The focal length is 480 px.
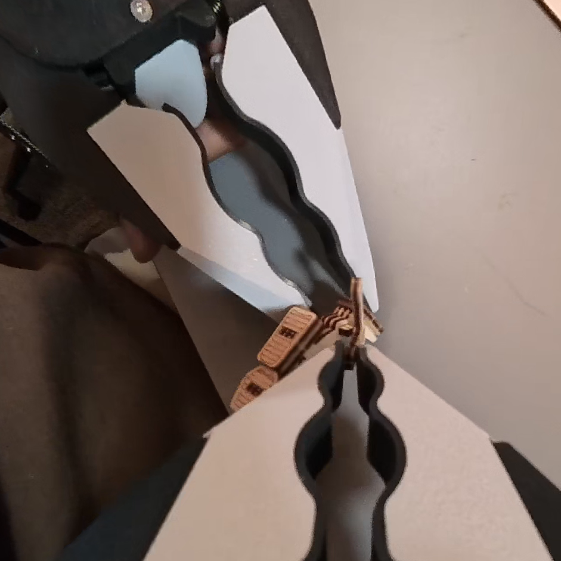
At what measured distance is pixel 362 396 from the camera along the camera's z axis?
12.3 centimetres

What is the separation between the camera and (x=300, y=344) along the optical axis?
0.158m

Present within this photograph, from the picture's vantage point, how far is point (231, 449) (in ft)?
0.291

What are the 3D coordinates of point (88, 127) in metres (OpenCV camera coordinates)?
(-0.053, -0.040, 0.165)

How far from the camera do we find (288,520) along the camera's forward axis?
71 mm

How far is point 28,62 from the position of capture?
163mm

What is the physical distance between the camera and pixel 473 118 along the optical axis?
213mm

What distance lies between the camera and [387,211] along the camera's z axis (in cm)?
21.2

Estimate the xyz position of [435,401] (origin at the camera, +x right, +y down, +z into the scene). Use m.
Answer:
(0.035, 0.027, 0.099)

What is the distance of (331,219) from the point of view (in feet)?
0.573

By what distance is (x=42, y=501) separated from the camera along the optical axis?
17.4 centimetres

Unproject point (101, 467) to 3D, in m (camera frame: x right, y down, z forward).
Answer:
(-0.070, 0.077, 0.192)
